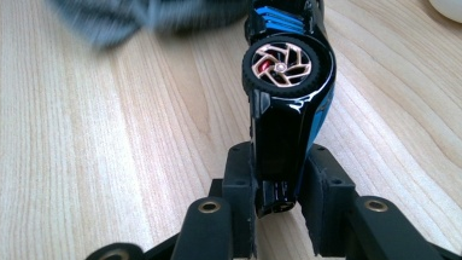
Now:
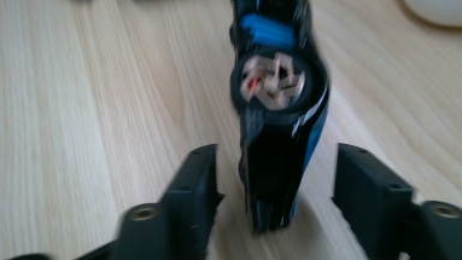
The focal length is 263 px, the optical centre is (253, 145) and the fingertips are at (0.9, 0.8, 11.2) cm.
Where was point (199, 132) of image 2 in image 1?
[225, 143]
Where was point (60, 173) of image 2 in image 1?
[94, 187]
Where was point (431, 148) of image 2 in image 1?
out of view
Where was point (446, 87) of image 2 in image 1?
out of view
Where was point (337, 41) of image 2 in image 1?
[360, 47]
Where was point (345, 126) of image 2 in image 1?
[372, 133]
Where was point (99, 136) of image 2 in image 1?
[129, 149]
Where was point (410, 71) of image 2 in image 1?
[440, 75]
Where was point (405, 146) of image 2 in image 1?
[438, 154]
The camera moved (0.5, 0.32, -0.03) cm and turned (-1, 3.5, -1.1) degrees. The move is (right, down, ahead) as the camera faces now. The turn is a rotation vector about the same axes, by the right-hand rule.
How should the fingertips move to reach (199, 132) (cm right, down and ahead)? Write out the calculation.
Same point in image 1: (225, 143)
Lens distortion: small
With the camera's turn undone = (225, 143) rotated by (1, -3.5, 1.1) degrees = (209, 138)
Shift in x = 209 − 199 = 10 px
Pixels from centre = 209 − 253 = -44 px
Depth = (focal length × move right − pixels from centre × move ahead) / shift = (263 × 0.5 − (-44) × (-0.03)) / 10 = (131.5 − 1.32) / 10 = 130.18 / 10 = 13.0 cm
Right of the camera = (x − centre x) × depth / focal length = (199 − 253) × 13.0 / 263 = -2.7 cm
Down from the camera = (y − centre y) × depth / focal length = (132 − 145) × 13.0 / 263 = -0.6 cm
Offset = (right, down, depth) − fingertips = (-2.7, -0.6, 13.0) − (0.9, 0.8, 11.2) = (-3.6, -1.4, 1.8) cm
Between the fingers? no
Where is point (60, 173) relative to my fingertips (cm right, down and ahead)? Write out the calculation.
Same point in image 1: (94, 187)
Lens distortion: small
With the camera's turn undone = (94, 187) rotated by (1, -3.5, 1.1) degrees = (71, 181)
Shift in x = 71 − 60 = 11 px
Pixels from centre = 71 − 253 = -182 px
Depth = (focal length × move right − pixels from centre × move ahead) / shift = (263 × 0.5 − (-182) × (-0.03)) / 11 = (131.5 − 5.46) / 11 = 126.04 / 11 = 11.5 cm
Right of the camera = (x − centre x) × depth / focal length = (60 − 253) × 11.5 / 263 = -8.4 cm
Down from the camera = (y − centre y) × depth / focal length = (173 − 145) × 11.5 / 263 = 1.2 cm
Offset = (right, down, depth) − fingertips = (-8.4, 1.2, 11.5) − (0.9, 0.8, 11.2) = (-9.3, 0.4, 0.3) cm
Between the fingers? no
